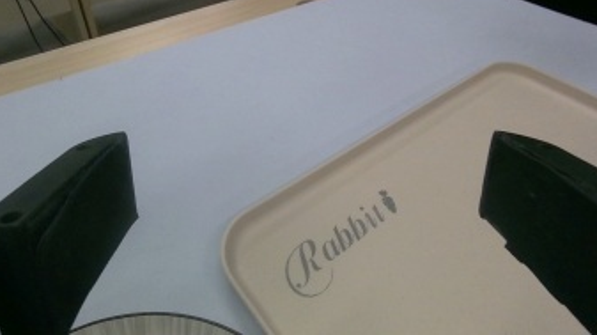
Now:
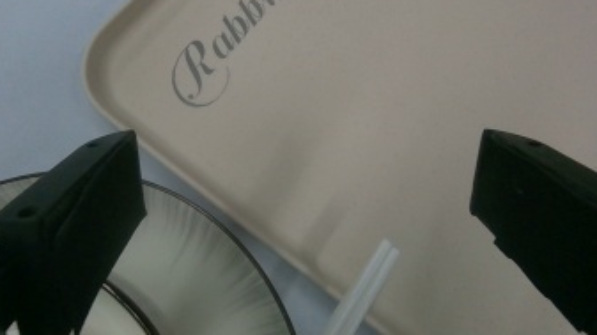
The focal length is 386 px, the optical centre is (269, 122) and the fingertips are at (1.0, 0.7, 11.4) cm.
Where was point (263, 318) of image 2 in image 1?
out of view
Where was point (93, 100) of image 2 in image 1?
[225, 264]
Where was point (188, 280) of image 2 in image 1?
out of view
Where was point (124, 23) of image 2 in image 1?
[259, 212]
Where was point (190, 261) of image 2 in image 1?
out of view
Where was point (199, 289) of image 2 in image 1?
out of view
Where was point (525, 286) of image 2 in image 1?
out of view
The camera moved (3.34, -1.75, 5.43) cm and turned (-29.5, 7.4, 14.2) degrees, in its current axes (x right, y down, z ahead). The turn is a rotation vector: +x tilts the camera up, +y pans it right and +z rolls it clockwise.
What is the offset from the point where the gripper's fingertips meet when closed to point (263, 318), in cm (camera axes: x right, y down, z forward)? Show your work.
Same point in image 1: out of view, so can't triangulate
Depth ≈ 14.0 cm
Right of the camera = (x - centre x) · depth / focal length = (263 - 269) · 14.0 / 386 = -0.2 cm
Down from the camera = (y - centre y) · depth / focal length = (318 - 122) · 14.0 / 386 = 7.1 cm
Offset = (right, down, depth) - fingertips = (-0.2, 7.1, 14.0) - (1.0, 0.7, 11.4) = (-1.2, 6.4, 2.6) cm
If I closed now, would that point be between the fingertips? no
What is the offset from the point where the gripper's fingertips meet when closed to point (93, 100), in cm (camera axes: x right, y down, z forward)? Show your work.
Same point in image 1: (225, 264)
Lens distortion: small
Without the rotation = (225, 264) rotated by (29.5, -7.4, -14.2) degrees = (188, 74)
Disparity in x = 188 - 93 = 95 px
Pixels from centre = 188 - 269 = -81 px
Depth = (focal length · move right - pixels from centre · move ahead) / disparity = (386 · 3.34 - (-81) · 5.43) / 95 = (1289.24 - (-439.83)) / 95 = 1729.07 / 95 = 18.2 cm
Right of the camera = (x - centre x) · depth / focal length = (93 - 269) · 18.2 / 386 = -8.3 cm
Down from the camera = (y - centre y) · depth / focal length = (100 - 122) · 18.2 / 386 = -1.0 cm
Offset = (right, down, depth) - fingertips = (-8.3, -1.0, 18.2) - (1.0, 0.7, 11.4) = (-9.3, -1.7, 6.8) cm
If I closed now, would that point be between the fingertips? no
